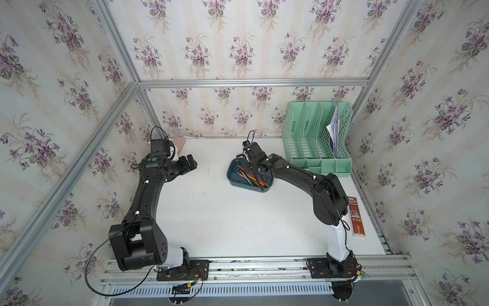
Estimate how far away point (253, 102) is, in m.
1.095
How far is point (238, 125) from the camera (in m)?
1.210
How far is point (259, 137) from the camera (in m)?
1.269
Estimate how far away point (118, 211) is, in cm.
84.2
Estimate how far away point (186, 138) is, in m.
1.243
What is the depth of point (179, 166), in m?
0.733
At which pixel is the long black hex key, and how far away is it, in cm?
(245, 176), 101.6 cm
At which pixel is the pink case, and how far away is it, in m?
(179, 141), 1.177 m
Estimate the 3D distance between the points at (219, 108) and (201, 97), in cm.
12.4
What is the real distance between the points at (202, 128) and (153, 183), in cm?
75.1
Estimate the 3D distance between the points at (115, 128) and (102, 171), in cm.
20.1
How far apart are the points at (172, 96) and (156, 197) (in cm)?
67.6
